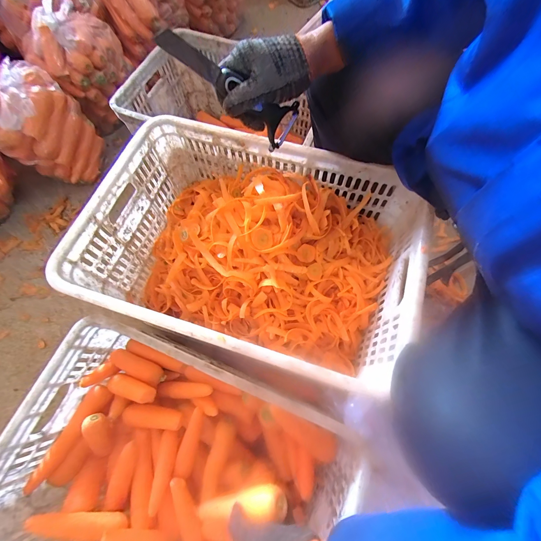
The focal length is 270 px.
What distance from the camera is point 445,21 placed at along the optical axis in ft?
1.024

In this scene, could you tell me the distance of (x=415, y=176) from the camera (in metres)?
0.412

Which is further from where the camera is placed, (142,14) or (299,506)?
(142,14)

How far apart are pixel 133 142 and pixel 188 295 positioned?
1.145 ft

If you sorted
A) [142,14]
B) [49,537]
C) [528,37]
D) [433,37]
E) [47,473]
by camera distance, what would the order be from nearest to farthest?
[528,37] → [433,37] → [49,537] → [47,473] → [142,14]

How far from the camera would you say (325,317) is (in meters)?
0.592

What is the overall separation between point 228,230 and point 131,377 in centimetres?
36.1

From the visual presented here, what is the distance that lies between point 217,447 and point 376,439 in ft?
0.964

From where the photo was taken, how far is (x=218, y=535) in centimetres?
47.7

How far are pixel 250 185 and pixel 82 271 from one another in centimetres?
38.2

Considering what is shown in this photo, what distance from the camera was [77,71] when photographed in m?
0.847

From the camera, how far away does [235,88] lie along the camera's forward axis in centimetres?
31.8

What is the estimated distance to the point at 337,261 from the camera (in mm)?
590

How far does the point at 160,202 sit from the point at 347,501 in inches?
27.77

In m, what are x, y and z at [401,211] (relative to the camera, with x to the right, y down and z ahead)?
(0.286, -0.130, 0.582)

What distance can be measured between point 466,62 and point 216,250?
50.6 cm

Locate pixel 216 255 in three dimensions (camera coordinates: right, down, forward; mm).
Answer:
(-127, -35, 626)

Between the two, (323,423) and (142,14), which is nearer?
(323,423)

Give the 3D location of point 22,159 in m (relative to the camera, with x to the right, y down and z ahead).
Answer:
(-0.746, -0.333, 0.803)

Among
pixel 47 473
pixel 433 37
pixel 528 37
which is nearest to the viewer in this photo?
pixel 528 37

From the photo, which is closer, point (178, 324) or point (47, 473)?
point (178, 324)

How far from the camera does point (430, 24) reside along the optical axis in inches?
12.11

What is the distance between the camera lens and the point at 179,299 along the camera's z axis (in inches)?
26.30
